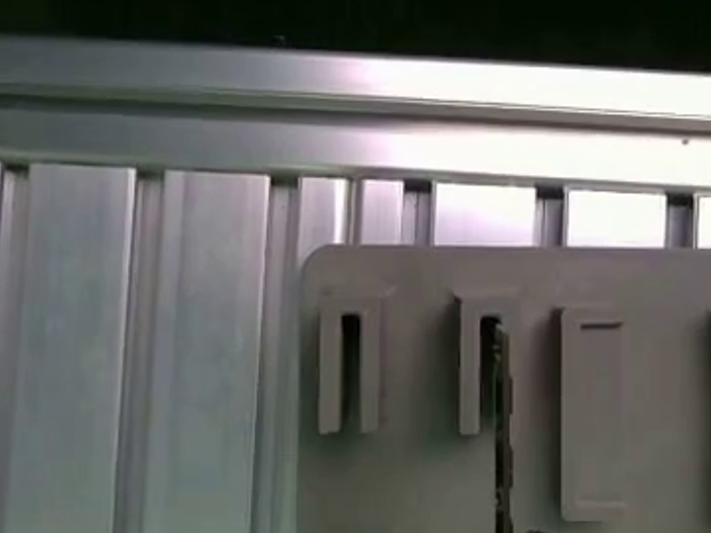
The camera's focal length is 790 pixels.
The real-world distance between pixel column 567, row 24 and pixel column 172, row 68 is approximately 87.3 centimeters.
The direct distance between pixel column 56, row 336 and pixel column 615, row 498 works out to 16.6 centimeters.
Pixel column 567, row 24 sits 100.0 centimeters from the camera.
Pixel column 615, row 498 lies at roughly 21.1 centimeters from the camera.
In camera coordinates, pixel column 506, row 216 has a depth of 22.9 centimeters.
